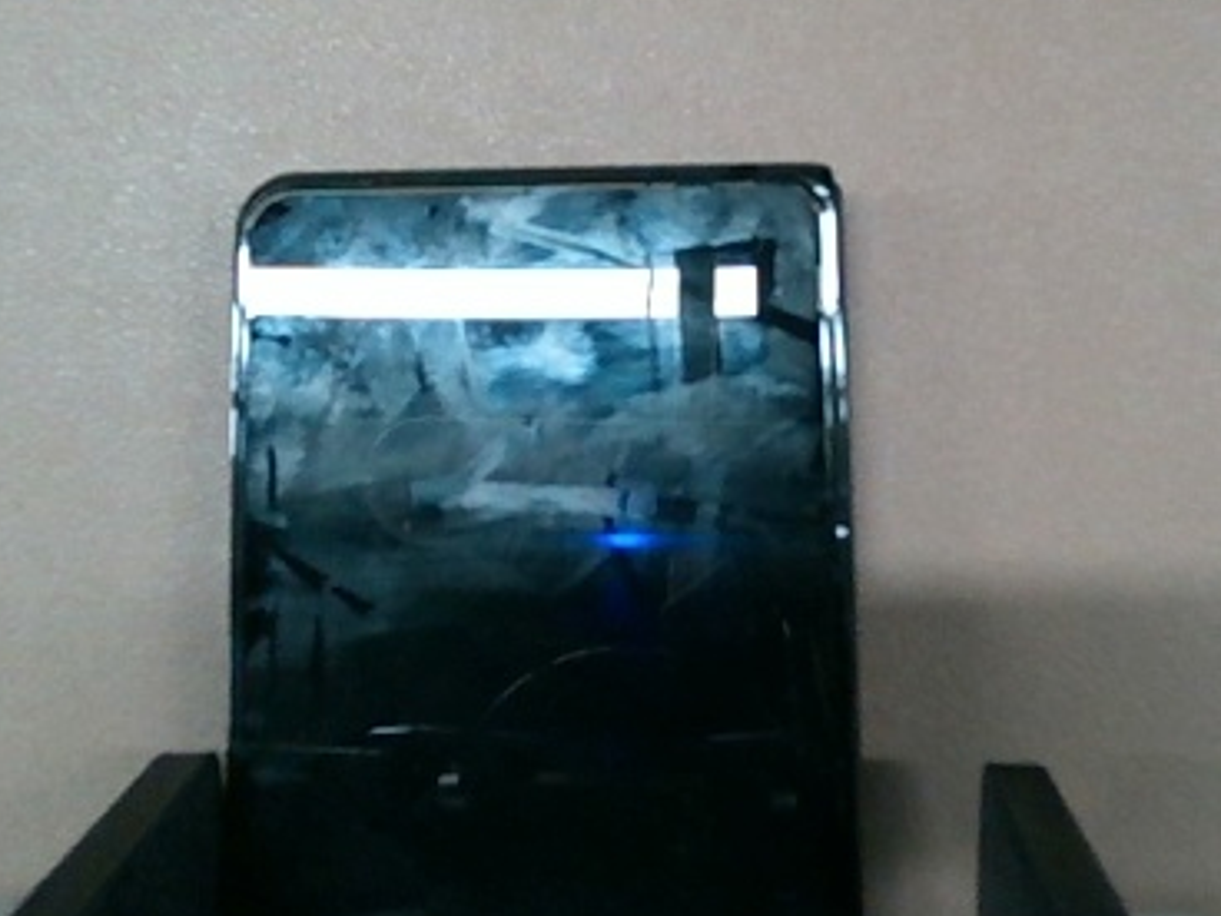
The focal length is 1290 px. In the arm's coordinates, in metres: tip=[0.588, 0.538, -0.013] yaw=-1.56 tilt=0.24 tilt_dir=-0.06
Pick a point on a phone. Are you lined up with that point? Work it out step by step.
Phone: pixel (545, 745)
Where the gripper would land: (613, 794)
Error right in the picture ≈ -0.008 m
Error up in the picture ≈ 0.009 m
Picture right, in the arm's axes = (cos(yaw), sin(yaw)) = (cos(-1.56), sin(-1.56)) = (0.011, -1.000)
Picture up, in the arm's axes = (-sin(yaw), cos(yaw)) = (1.000, 0.011)
Move = error right * picture right + error up * picture up = -0.008 * (0.011, -1.000) + 0.009 * (1.000, 0.011) = (0.009, 0.008) m
New position = tip + move = (0.588, 0.538) + (0.009, 0.008) = (0.597, 0.546) m
Distance to move = sqrt(0.009^2 + 0.008^2) = 0.012 m
Lined up (within 0.02 m)? 0.012 < 0.02, so yes
